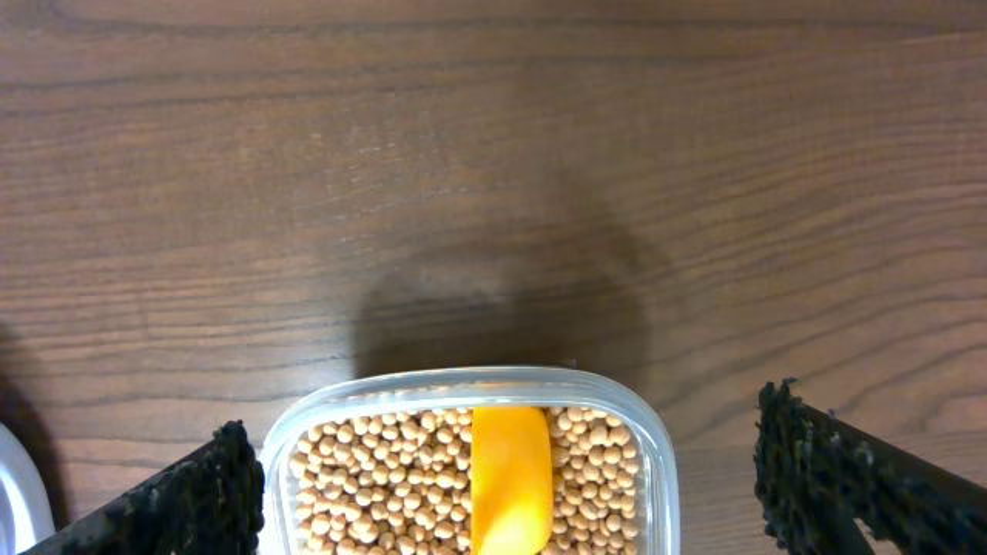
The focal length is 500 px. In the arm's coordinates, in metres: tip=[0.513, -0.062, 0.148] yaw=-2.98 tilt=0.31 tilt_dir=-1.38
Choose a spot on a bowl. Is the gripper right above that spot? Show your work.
Bowl: at (488, 386)
Going straight down, the gripper lands at: (494, 310)
Gap right in the image: about -0.001 m
Gap up in the image: about -0.015 m
Image right, in the arm's axes = (cos(yaw), sin(yaw)) = (cos(-2.98), sin(-2.98)) = (-0.987, -0.161)
Image up, in the arm's axes = (-sin(yaw), cos(yaw)) = (0.161, -0.987)
Move = gap right * image right + gap up * image up = -0.001 * (-0.987, -0.161) + (-0.015) * (0.161, -0.987) = (-0.001, 0.015) m
Goal = tip + move = (0.513, -0.062) + (-0.001, 0.015) = (0.512, -0.047) m
Length of the move = sqrt((-0.001)^2 + 0.015^2) = 0.015 m
Lined up (within 0.02 m)? 0.015 < 0.02, so yes
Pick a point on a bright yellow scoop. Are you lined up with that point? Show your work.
Bright yellow scoop: at (512, 449)
Going straight down, the gripper lands at: (494, 310)
Gap right in the image: about 0.008 m
Gap up in the image: about -0.041 m
Image right, in the arm's axes = (cos(yaw), sin(yaw)) = (cos(-2.98), sin(-2.98)) = (-0.987, -0.161)
Image up, in the arm's axes = (-sin(yaw), cos(yaw)) = (0.161, -0.987)
Move = gap right * image right + gap up * image up = 0.008 * (-0.987, -0.161) + (-0.041) * (0.161, -0.987) = (-0.014, 0.039) m
Goal = tip + move = (0.513, -0.062) + (-0.014, 0.039) = (0.499, -0.023) m
Length of the move = sqrt((-0.014)^2 + 0.039^2) = 0.041 m
Lined up (within 0.02 m)? 0.041 >= 0.02, so no
